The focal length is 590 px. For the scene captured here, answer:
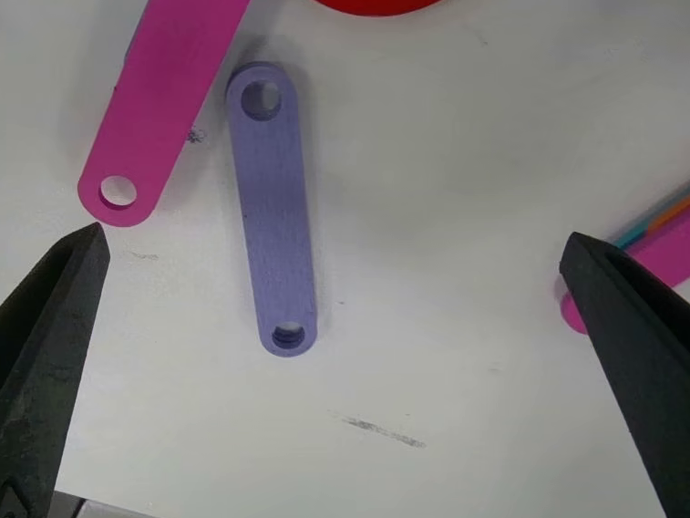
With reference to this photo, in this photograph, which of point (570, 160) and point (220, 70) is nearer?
point (220, 70)

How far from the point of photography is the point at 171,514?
219mm

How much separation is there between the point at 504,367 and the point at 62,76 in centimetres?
16.3

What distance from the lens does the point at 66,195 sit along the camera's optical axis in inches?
6.10

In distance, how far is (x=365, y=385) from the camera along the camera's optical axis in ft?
0.661

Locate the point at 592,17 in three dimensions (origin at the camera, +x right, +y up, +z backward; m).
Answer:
(0.062, 0.061, -0.156)

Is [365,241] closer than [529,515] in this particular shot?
Yes

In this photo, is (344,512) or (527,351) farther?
(344,512)

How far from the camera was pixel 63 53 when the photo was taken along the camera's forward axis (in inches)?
5.46

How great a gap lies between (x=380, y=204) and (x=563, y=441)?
4.96 inches

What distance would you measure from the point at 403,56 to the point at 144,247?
0.088 m

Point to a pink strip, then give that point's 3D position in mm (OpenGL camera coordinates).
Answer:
(171, 83), at (-41, 41, -135)

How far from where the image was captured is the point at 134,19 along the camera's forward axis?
13.8cm

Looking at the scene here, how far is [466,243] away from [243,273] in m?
0.067

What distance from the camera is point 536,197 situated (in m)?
0.177

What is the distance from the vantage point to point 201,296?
0.176m

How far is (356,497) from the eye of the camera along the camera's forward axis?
22.8 centimetres

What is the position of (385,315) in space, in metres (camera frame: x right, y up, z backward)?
(0.012, -0.018, -0.189)

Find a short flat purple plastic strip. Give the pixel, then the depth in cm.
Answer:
(273,212), 16.0 cm
